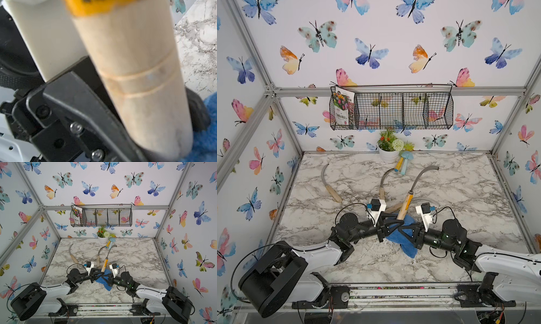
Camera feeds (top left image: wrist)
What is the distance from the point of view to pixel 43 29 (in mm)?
120

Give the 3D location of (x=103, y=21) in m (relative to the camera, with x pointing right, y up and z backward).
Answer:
(-0.001, 0.012, -0.045)

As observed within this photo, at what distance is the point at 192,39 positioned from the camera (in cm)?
48.3

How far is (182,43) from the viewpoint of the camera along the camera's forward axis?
0.51 m

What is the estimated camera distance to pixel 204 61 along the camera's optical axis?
0.39 metres

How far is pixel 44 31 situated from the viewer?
0.12 m

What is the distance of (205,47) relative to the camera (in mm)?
419

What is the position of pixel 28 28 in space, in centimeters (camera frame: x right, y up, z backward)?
(-3.9, 2.6, -11.6)

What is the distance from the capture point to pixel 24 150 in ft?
1.08

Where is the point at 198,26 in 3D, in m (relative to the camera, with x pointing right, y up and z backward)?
(0.244, 0.140, -0.493)

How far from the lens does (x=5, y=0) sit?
0.339 ft

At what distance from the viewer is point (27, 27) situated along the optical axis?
0.378ft
